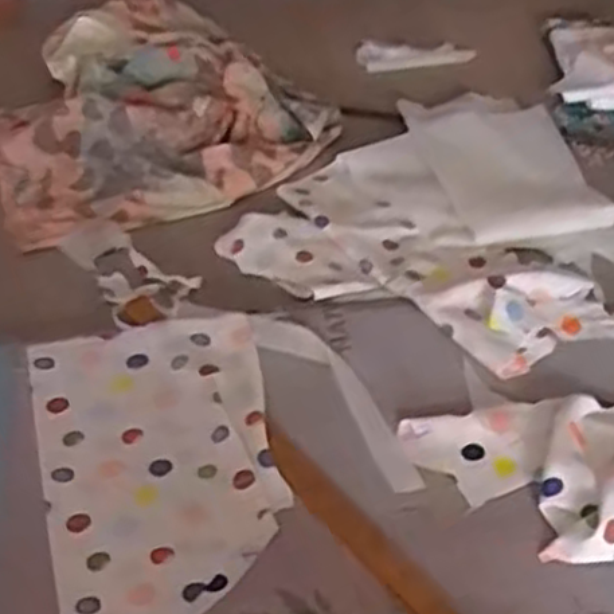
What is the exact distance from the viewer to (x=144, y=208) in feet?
3.37

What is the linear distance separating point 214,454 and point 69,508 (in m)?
0.12

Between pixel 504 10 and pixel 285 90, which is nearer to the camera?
pixel 285 90

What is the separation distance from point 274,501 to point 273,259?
0.29 m

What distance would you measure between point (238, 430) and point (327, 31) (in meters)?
0.69

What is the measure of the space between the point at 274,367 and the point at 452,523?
20.8 centimetres

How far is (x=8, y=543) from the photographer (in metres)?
0.71

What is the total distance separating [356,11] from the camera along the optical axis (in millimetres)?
1366

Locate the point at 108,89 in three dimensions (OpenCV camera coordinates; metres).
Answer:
(-0.243, -0.263, 1.156)

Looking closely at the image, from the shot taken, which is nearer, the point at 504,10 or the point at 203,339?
the point at 203,339

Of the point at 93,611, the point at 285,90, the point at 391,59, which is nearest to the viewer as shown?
the point at 93,611

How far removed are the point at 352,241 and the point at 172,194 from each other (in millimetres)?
206

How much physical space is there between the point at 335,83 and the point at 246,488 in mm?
696

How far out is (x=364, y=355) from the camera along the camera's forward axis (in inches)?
34.67

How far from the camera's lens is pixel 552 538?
749 mm

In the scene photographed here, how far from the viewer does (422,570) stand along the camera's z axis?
28.36 inches

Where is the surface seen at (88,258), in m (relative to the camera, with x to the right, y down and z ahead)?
(-0.225, -0.049, 0.966)

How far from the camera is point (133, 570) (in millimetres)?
703

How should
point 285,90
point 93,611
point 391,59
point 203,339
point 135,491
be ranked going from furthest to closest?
point 391,59
point 285,90
point 203,339
point 135,491
point 93,611

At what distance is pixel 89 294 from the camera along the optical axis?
936 mm

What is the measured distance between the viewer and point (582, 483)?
76.0 cm

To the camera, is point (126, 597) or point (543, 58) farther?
point (543, 58)

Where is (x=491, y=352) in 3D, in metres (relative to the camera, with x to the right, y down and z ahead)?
(0.164, 0.042, 0.880)
